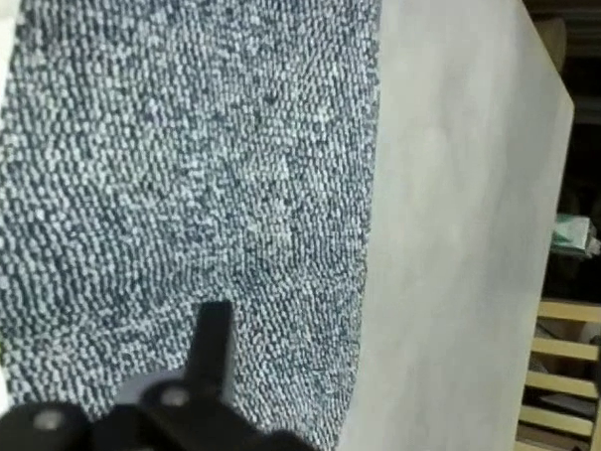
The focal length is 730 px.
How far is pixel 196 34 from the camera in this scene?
0.859 ft

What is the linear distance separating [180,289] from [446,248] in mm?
298

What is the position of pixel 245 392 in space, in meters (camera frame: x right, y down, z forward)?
(-0.024, 0.072, 0.311)

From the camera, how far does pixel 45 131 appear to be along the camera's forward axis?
0.208 meters

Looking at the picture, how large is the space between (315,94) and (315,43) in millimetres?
23

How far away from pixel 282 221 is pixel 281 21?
85 millimetres

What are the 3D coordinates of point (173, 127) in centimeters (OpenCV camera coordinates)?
(-4.5, -3.4, 25.7)

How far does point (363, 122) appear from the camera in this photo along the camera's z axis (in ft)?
1.263

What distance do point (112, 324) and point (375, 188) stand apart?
208 millimetres

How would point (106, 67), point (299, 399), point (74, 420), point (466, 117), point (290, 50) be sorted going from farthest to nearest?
point (466, 117)
point (299, 399)
point (290, 50)
point (106, 67)
point (74, 420)

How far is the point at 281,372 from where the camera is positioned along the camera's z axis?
338 mm

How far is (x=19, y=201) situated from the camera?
204 mm

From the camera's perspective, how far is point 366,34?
376mm

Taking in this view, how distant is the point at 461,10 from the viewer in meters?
0.489

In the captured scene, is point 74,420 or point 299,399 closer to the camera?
point 74,420

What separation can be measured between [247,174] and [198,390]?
0.610ft

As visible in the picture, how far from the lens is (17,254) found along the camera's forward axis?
20.7 cm

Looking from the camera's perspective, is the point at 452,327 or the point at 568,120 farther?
the point at 568,120

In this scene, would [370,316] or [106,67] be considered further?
[370,316]

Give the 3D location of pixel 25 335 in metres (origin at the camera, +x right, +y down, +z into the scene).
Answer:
(-0.081, 0.033, 0.213)

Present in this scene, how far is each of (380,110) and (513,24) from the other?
24.0 cm

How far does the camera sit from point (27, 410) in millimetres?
107

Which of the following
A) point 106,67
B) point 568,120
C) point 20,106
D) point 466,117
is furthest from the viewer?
point 568,120
